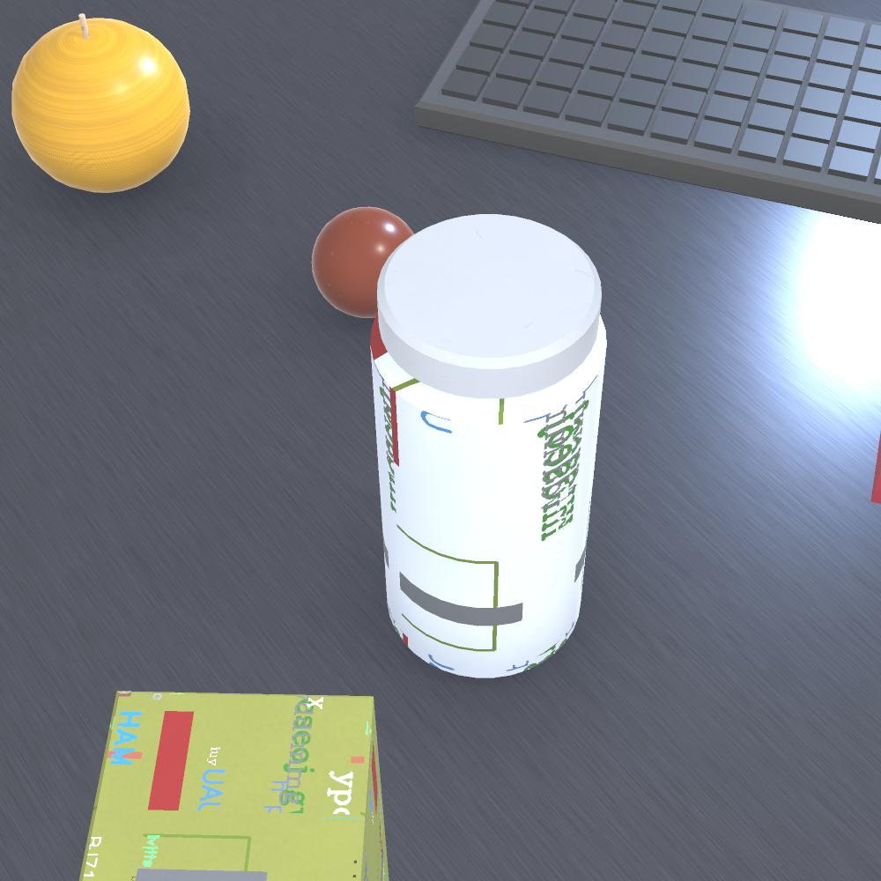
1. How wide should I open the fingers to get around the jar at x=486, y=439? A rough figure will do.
62 mm
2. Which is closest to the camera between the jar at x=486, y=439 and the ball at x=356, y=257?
The jar is closer.
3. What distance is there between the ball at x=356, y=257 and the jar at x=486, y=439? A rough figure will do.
About 190 mm, straight-line.
